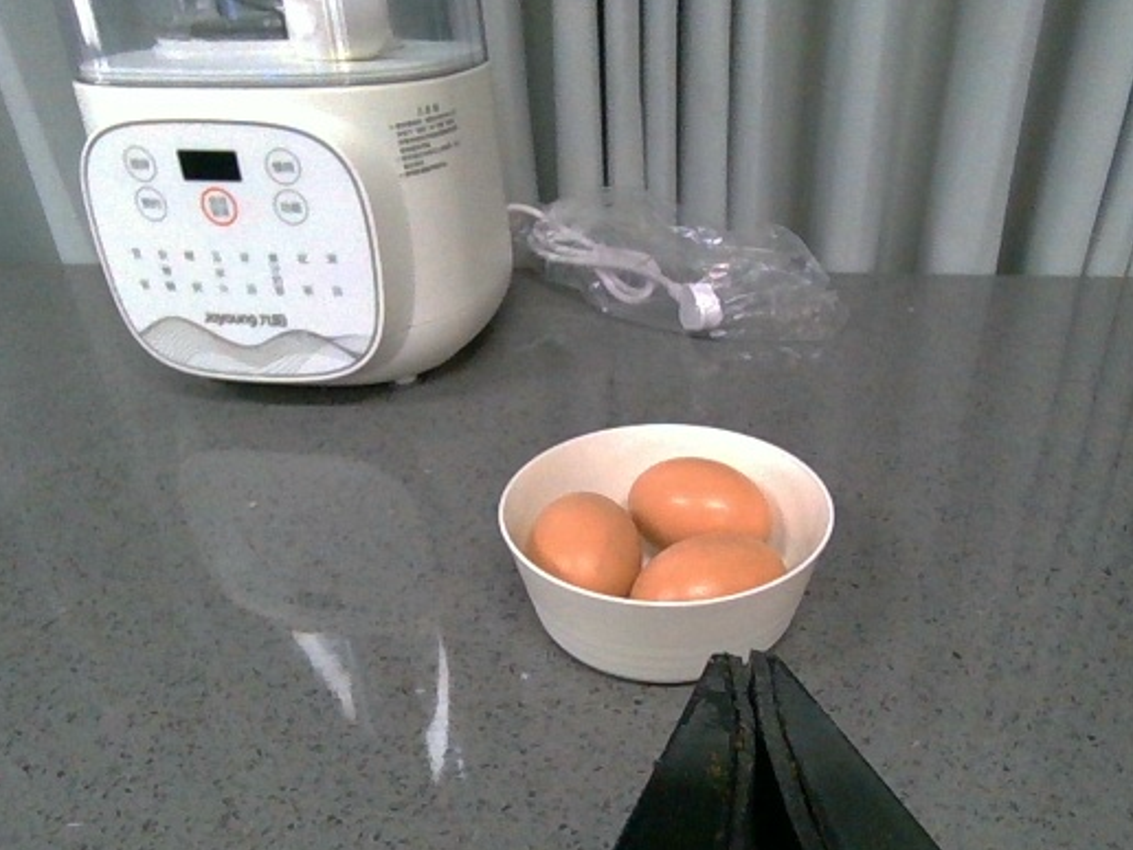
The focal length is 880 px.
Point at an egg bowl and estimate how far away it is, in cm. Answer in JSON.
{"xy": [657, 642], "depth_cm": 27.3}
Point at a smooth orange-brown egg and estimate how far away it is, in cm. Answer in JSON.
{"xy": [681, 495], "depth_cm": 33.0}
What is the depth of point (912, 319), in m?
0.606
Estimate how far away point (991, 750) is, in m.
0.271
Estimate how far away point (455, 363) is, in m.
0.537
